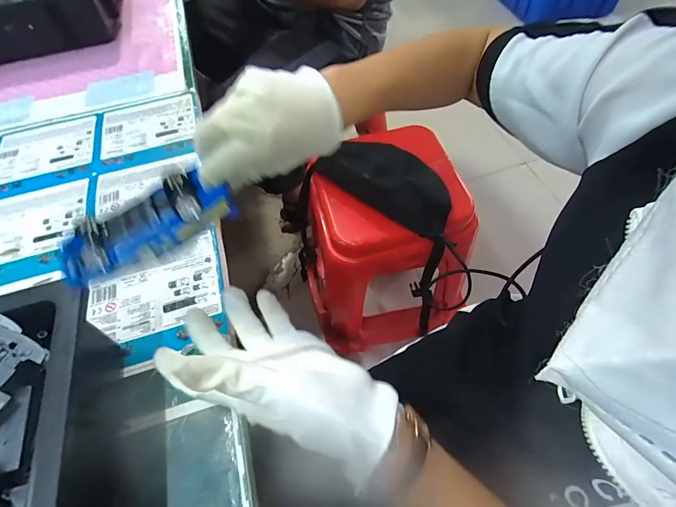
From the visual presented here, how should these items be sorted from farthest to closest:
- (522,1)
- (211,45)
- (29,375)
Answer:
(522,1)
(211,45)
(29,375)

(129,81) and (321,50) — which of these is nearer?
(129,81)

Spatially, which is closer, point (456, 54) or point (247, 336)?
point (247, 336)

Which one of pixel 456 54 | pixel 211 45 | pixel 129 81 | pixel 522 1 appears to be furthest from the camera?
pixel 522 1

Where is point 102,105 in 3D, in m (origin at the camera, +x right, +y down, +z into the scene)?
(-0.366, -0.231, 0.540)

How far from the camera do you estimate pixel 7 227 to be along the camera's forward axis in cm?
41.9

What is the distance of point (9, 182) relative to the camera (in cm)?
46.0

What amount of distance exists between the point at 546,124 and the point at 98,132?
576mm

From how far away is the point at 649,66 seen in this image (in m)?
0.22

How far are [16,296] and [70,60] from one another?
1.893 feet

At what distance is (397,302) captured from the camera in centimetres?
109.0

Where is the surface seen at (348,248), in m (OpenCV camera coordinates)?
(0.020, -0.009, 0.640)

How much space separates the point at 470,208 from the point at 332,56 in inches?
19.89

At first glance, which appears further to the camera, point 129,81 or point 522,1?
point 522,1

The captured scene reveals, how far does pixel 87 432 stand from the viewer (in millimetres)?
287

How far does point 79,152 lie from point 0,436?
402 millimetres

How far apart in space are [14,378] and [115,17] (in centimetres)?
74.8

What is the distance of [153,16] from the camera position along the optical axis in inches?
28.01

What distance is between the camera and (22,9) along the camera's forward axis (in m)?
0.57

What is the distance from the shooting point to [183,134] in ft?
1.63

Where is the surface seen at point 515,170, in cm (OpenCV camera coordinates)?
(71.5, -33.4, 139.8)

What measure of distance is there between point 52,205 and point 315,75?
0.39 m

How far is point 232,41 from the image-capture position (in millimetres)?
1029
